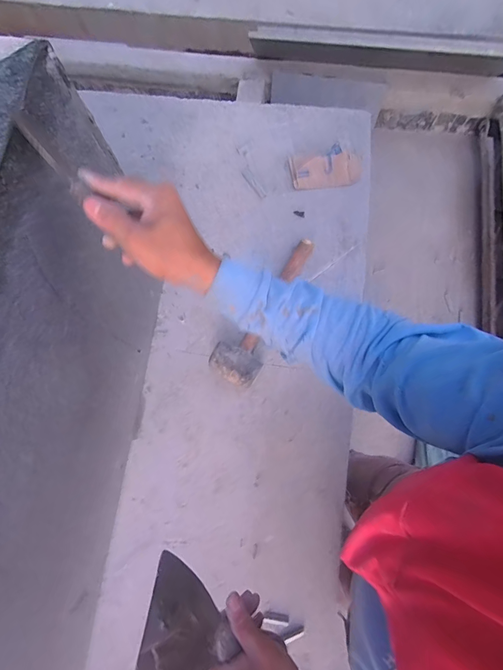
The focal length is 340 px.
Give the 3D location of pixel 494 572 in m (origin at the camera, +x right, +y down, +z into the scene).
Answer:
(0.119, 0.116, 0.164)

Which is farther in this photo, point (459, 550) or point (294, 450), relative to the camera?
point (294, 450)

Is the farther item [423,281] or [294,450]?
[423,281]

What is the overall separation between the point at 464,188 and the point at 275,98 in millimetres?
981

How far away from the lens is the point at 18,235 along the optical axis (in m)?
0.310

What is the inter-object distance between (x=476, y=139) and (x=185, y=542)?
6.660 feet

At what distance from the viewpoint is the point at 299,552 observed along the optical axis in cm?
61.4

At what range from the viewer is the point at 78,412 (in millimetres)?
442

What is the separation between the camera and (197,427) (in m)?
0.654

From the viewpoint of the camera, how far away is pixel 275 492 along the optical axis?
2.066 feet

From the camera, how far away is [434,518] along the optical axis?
0.202 metres

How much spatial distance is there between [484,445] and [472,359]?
6.1 centimetres

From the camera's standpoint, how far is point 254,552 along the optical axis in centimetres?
61.3

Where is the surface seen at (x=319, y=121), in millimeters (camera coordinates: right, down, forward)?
(163, -515, 809)

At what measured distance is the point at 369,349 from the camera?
343 mm

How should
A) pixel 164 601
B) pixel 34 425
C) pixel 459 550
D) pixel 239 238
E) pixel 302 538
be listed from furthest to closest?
pixel 239 238
pixel 302 538
pixel 34 425
pixel 164 601
pixel 459 550

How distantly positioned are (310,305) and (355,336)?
0.187ft

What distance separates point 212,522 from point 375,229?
1.571 metres

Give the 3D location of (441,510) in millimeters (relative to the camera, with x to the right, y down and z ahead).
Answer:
(112, 104, 198)

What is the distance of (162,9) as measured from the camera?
1748 millimetres

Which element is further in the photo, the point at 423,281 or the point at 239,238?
the point at 423,281

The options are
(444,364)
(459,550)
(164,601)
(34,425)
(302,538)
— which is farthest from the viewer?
(302,538)

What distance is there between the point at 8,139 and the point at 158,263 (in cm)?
15.9
